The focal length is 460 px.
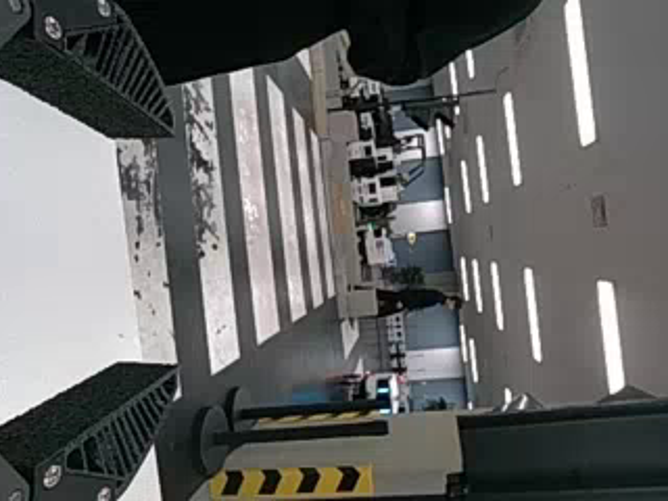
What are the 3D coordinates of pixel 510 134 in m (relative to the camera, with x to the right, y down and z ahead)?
(2.372, -1.562, 6.044)

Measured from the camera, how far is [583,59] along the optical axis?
11.932 ft

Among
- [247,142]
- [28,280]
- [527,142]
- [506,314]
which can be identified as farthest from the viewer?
[506,314]

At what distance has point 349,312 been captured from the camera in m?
6.643

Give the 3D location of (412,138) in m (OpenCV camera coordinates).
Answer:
(1.861, -2.665, 10.764)

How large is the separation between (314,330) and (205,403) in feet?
8.664

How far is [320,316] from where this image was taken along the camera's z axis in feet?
17.377

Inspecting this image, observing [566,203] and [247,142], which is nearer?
[247,142]

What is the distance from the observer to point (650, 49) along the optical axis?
275.4 cm

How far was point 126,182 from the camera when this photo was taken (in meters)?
1.813

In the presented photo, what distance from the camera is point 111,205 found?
518 mm

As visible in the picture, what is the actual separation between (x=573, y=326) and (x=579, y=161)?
171.4 centimetres

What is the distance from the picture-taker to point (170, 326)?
2.020m

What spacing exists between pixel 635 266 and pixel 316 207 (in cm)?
351.6

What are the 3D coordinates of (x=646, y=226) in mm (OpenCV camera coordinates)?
(2116, -163, 3019)

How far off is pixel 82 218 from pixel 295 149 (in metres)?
4.532

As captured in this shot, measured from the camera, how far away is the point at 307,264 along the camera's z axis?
192.99 inches

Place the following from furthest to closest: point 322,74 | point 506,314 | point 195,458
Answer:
point 506,314 > point 322,74 > point 195,458

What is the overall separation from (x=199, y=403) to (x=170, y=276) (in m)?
0.648

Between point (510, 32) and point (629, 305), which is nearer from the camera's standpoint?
point (629, 305)

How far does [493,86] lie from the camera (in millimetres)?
6896

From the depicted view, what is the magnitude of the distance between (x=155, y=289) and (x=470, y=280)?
925.0cm
